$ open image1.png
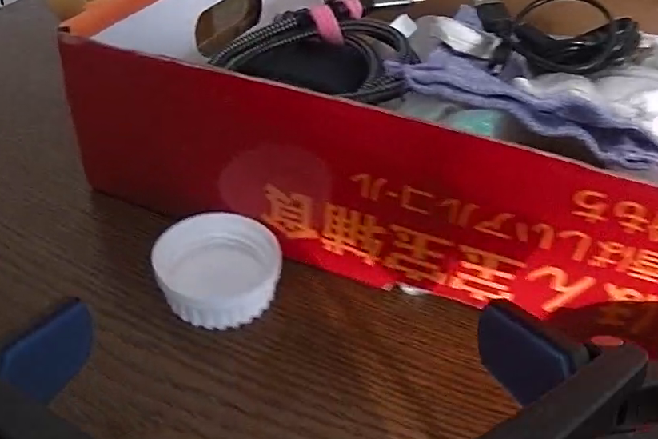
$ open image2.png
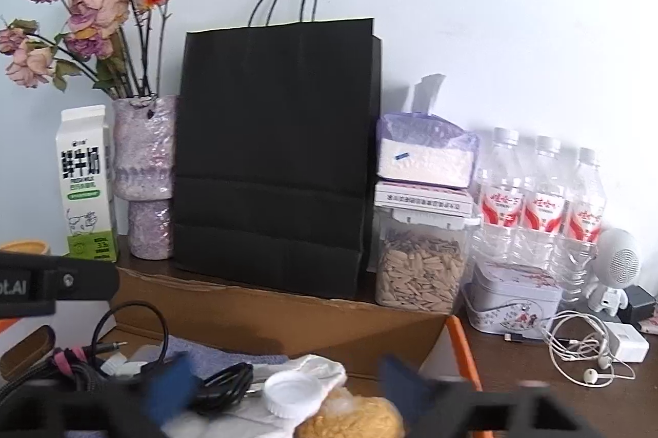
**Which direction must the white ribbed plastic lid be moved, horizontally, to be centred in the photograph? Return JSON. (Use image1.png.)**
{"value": "right"}

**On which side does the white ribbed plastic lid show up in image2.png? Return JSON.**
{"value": "right"}

